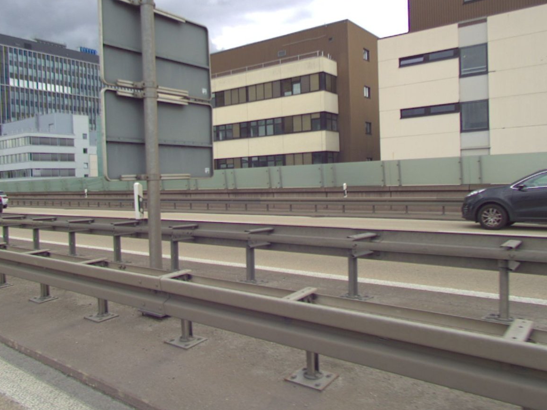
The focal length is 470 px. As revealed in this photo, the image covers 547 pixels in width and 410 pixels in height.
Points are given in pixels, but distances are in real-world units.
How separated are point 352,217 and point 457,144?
21343 millimetres

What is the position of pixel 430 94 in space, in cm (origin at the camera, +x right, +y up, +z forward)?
(1221, 843, 3742)

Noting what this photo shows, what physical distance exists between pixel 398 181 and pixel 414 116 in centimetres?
2087

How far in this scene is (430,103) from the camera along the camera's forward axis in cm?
3746

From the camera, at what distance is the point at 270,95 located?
55.0m

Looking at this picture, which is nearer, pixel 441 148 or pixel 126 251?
pixel 126 251

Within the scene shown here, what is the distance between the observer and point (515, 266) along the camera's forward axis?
380 cm

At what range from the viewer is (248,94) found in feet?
185

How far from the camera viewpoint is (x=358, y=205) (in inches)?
743

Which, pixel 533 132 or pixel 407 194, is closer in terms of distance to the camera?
pixel 407 194

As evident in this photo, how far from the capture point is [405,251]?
4278 mm

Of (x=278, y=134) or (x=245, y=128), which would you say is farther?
(x=278, y=134)

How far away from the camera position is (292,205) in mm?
20832

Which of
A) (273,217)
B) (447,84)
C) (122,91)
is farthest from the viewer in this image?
(447,84)

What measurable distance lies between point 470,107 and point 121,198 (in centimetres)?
2854

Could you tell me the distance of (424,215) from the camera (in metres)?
17.8

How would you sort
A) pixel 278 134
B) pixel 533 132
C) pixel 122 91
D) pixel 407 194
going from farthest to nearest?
pixel 278 134 > pixel 533 132 > pixel 407 194 > pixel 122 91

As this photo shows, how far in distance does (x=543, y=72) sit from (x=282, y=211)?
74.9 ft

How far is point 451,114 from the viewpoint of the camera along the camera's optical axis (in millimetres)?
36755

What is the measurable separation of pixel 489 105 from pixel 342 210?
20.6 metres

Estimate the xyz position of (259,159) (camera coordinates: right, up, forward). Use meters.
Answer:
(-1.74, 5.36, 56.54)

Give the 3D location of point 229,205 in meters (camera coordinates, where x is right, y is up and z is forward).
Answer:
(-2.17, -0.04, 23.01)

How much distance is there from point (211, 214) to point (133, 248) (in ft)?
45.1
